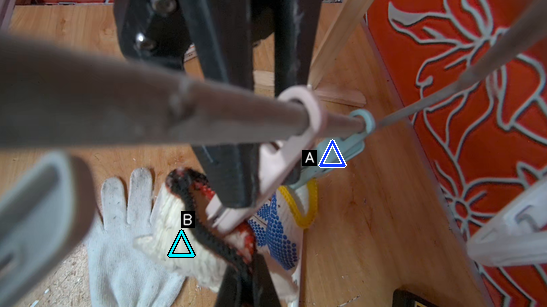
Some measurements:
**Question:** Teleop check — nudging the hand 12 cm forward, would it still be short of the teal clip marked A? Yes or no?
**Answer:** no

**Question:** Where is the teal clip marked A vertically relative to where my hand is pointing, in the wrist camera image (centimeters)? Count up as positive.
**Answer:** 2.2

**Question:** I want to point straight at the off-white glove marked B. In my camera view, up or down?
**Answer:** up

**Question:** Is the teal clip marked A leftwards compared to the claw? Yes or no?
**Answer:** no

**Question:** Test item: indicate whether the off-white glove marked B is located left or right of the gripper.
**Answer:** left

